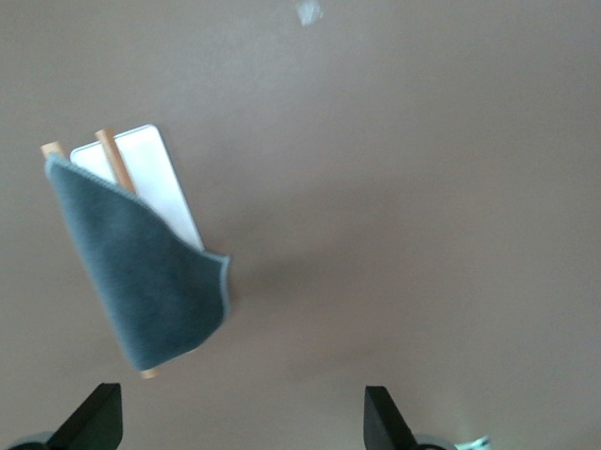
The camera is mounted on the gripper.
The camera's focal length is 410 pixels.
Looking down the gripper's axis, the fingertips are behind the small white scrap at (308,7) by 32.4 cm.
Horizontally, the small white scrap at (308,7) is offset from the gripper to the right.
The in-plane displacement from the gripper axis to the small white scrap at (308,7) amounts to 5.2 cm right and 29.5 cm up.
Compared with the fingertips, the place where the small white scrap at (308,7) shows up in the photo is higher.
